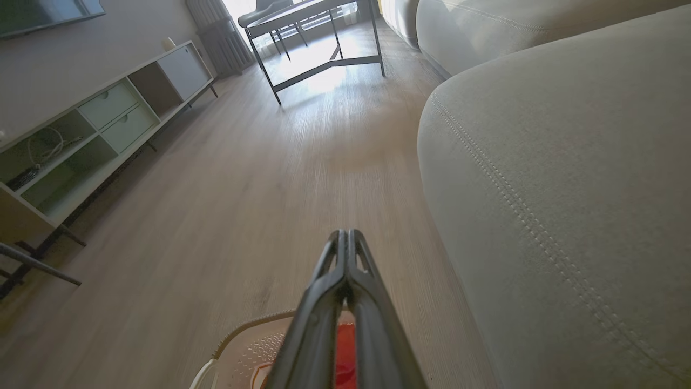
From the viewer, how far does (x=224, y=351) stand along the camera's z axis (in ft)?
1.335
